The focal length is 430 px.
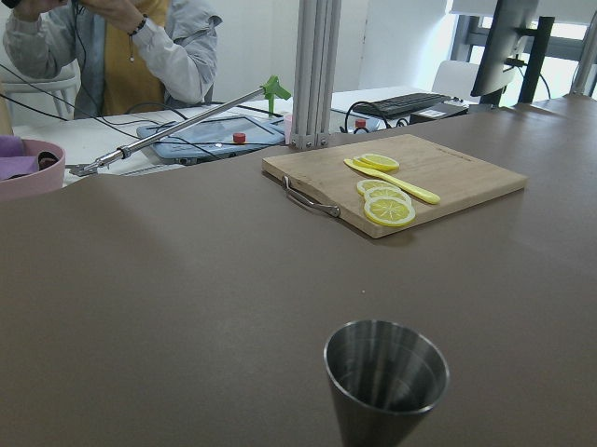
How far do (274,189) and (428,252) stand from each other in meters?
0.224

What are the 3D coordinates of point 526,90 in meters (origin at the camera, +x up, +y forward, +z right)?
(0.403, 1.289, 0.677)

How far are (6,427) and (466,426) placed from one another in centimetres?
28.0

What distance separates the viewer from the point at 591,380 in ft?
1.047

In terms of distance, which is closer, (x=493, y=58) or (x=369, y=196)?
(x=369, y=196)

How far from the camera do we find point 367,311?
371mm

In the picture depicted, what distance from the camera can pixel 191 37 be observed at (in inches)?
50.79

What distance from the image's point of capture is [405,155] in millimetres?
698

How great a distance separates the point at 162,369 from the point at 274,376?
0.254 ft

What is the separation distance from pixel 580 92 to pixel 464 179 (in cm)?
120.1

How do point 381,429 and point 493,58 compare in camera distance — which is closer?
point 381,429

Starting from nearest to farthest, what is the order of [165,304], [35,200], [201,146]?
[165,304] < [35,200] < [201,146]

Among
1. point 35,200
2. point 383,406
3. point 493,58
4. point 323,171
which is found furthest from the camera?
point 493,58

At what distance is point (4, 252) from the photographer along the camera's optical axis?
1.341 ft

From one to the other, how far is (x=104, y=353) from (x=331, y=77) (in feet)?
1.802

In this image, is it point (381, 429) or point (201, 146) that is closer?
point (381, 429)

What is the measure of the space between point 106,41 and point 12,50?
9.20 inches

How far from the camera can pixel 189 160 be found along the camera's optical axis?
2.957ft

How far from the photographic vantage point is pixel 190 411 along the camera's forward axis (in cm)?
27.2

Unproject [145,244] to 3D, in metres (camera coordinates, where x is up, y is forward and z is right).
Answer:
(-0.019, 0.440, -0.155)

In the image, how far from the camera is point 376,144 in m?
0.743

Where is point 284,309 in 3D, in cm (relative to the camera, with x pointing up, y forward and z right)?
(-7.1, 36.6, -1.2)

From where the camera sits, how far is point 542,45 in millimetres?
1244
